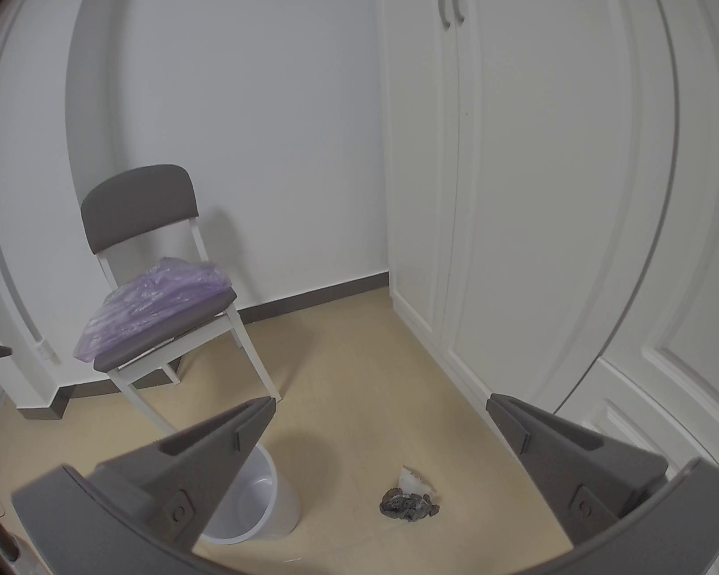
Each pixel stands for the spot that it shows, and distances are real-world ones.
Prompt: What's the straight distance from the point at (475, 411) over to the point at (465, 283)?
Response: 42.7 cm.

Prompt: Give the 3D distance separating the point at (520, 454) and the point at (425, 177).
Response: 64.3 cm.

Prompt: Which is nearer in depth, the point at (268, 446) or the point at (499, 467)?
Response: The point at (499, 467).

Prompt: Compute the norm of the vector from the point at (499, 467) to the point at (464, 235).
Response: 63.2 cm.

Prompt: Given 40 cm, is the point at (425, 177) nearer the camera than that?
Response: No.

Prompt: Is it the point at (475, 411) or the point at (465, 283) that's farther from the camera?
Response: The point at (475, 411).

Prompt: What's the z-distance of the point at (464, 235) from the camera?
Response: 49.6 cm.

